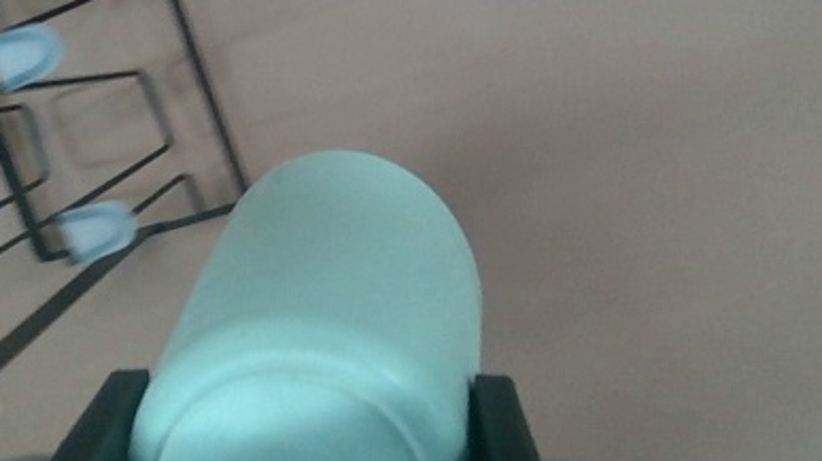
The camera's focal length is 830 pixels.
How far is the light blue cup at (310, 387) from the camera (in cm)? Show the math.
Real size: about 5.0 cm
Edges: (156, 375), (465, 399)
Size in pixels = sqrt((465 - 156)^2 + (399 - 375)^2) = 310 px
Distance from the camera = focal length * real size / size in pixels = 830 * 5.0 / 310 = 13.4 cm
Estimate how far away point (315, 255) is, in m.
0.15
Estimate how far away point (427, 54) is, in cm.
42.6
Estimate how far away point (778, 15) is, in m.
0.40
